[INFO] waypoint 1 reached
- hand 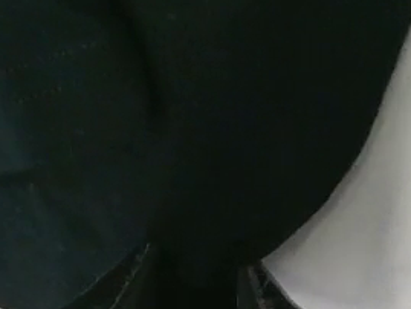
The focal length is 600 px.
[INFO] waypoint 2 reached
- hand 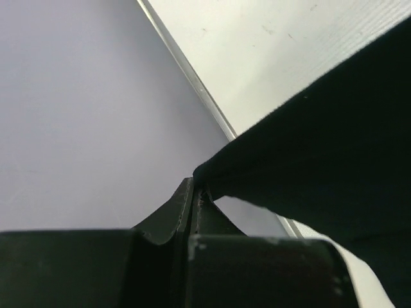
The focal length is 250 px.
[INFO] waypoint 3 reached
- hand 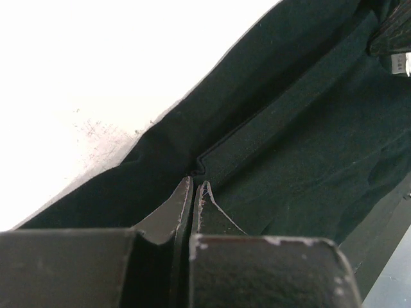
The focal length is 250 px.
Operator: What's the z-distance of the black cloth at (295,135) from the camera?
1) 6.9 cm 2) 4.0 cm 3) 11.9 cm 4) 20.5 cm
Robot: 4)
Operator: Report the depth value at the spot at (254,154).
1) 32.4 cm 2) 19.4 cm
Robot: 2)
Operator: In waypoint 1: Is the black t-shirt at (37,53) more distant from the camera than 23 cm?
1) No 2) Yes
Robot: 1)
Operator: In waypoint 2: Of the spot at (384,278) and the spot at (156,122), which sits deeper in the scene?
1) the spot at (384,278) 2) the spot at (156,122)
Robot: 2)
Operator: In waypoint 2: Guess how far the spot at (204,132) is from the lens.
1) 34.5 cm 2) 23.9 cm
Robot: 1)
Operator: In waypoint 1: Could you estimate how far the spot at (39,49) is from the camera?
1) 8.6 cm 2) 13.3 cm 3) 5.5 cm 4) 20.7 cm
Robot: 2)
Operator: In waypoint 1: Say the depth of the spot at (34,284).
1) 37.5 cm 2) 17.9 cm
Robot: 2)
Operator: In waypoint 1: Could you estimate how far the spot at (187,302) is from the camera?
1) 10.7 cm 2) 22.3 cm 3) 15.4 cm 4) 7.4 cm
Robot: 3)
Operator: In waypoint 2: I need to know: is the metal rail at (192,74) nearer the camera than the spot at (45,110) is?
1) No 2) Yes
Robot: 1)
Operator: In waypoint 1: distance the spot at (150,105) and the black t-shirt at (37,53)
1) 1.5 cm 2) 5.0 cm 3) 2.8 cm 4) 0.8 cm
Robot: 3)
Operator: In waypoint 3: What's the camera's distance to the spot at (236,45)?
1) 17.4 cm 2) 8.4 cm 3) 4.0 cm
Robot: 1)
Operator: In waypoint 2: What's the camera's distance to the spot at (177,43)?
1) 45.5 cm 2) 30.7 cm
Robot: 2)
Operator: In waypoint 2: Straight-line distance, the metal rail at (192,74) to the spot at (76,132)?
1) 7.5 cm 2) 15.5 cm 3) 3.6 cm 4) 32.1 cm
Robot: 2)
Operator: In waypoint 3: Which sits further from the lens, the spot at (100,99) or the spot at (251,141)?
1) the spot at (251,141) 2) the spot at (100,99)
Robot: 1)
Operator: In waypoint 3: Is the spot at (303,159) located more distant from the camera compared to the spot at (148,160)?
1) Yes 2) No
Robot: 1)
